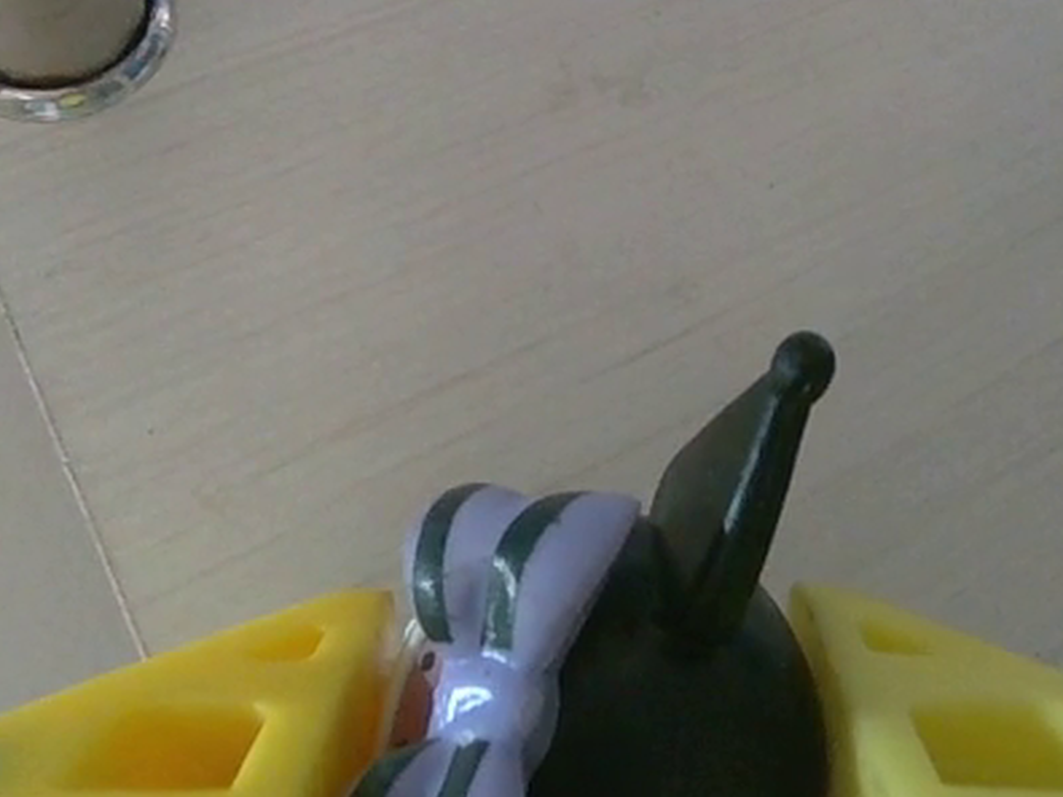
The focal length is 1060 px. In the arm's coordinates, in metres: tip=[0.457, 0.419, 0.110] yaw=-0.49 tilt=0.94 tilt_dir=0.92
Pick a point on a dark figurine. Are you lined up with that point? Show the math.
Dark figurine: at (621, 750)
Where the gripper would land, going straight down: (587, 642)
Offset right in the picture ≈ -0.004 m
Offset up in the picture ≈ -0.010 m
Picture right, in the arm's axes = (cos(yaw), sin(yaw)) = (cos(-0.49), sin(-0.49)) = (0.882, -0.471)
Picture up, in the arm's axes = (-sin(yaw), cos(yaw)) = (0.471, 0.882)
Move = offset right × picture right + offset up × picture up = -0.004 × (0.882, -0.471) + (-0.010) × (0.471, 0.882) = (-0.008, -0.007) m
Target = tip + move = (0.457, 0.419) + (-0.008, -0.007) = (0.449, 0.412) m
Distance to move = √((-0.008)² + (-0.007)²) = 0.011 m
Lined up (within 0.02 m)? 0.011 < 0.02, so yes
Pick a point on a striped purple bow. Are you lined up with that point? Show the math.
Striped purple bow: at (508, 567)
Where the gripper would land, going straight down: (587, 642)
Offset right in the picture ≈ -0.012 m
Offset up in the picture ≈ 0.001 m
Picture right, in the arm's axes = (cos(yaw), sin(yaw)) = (cos(-0.49), sin(-0.49)) = (0.882, -0.471)
Picture up, in the arm's axes = (-sin(yaw), cos(yaw)) = (0.471, 0.882)
Move = offset right × picture right + offset up × picture up = -0.012 × (0.882, -0.471) + 0.001 × (0.471, 0.882) = (-0.010, 0.007) m
Target = tip + move = (0.457, 0.419) + (-0.010, 0.007) = (0.447, 0.426) m
Distance to move = √((-0.010)² + 0.007²) = 0.012 m
Lined up (within 0.02 m)? 0.012 < 0.02, so yes
